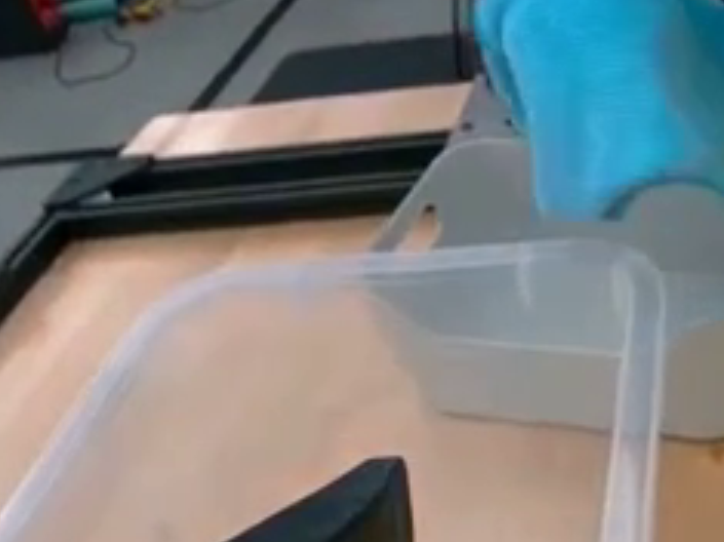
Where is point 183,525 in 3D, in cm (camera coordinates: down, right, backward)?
(12.2, -8.2, -50.0)

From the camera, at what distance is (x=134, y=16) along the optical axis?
4045mm

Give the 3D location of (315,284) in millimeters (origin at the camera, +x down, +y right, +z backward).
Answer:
(5, -15, -369)

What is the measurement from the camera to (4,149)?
3353mm

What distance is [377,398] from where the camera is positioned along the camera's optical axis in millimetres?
534

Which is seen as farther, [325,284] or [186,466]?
[186,466]

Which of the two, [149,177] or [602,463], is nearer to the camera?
[602,463]

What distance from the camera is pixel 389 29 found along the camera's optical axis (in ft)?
10.919

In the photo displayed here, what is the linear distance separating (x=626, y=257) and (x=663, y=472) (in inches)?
6.09

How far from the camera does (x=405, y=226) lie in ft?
1.717

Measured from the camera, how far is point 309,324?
14.89 inches

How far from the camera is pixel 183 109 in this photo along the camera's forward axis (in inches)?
128.14

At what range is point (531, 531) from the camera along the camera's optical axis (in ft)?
1.400

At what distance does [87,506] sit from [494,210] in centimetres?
29.1

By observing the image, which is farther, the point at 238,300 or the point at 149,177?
the point at 149,177

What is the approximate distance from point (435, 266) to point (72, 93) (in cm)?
341.0

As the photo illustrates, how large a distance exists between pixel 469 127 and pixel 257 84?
2609 mm

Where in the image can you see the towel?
(611, 41)
